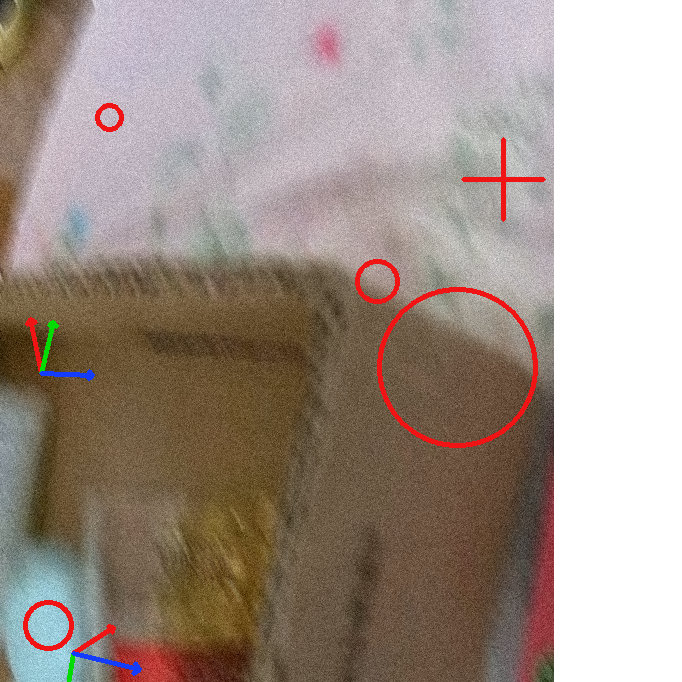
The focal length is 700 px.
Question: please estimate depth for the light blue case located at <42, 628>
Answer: By my estimate, the light blue case located at <42, 628> is 7.8 inches from the camera.

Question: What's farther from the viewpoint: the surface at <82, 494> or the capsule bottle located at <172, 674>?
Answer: Of the surface at <82, 494> and the capsule bottle located at <172, 674>, the more remote from the camera is the surface at <82, 494>.

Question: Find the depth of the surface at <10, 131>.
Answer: The photo places the surface at <10, 131> at a depth of 15.5 inches.

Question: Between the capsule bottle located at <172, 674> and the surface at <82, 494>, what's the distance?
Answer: The real-world distance between the capsule bottle located at <172, 674> and the surface at <82, 494> is approximately 4.5 inches.

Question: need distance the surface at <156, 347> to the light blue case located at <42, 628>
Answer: The direct distance between the surface at <156, 347> and the light blue case located at <42, 628> works out to 3.6 inches.

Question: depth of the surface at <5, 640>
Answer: Measured from the camera, the surface at <5, 640> is 8.2 inches away.

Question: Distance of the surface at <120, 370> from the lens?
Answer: The surface at <120, 370> appears at a camera distance of 9.0 inches.

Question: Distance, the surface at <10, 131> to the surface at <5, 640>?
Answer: The Euclidean distance from the surface at <10, 131> to the surface at <5, 640> measures 11.7 inches.

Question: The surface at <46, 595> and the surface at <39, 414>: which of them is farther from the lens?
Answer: When the surface at <46, 595> and the surface at <39, 414> are compared by camera distance, the farther is the surface at <39, 414>.

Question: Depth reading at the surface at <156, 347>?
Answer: The surface at <156, 347> has a depth from the camera of 8.6 inches.

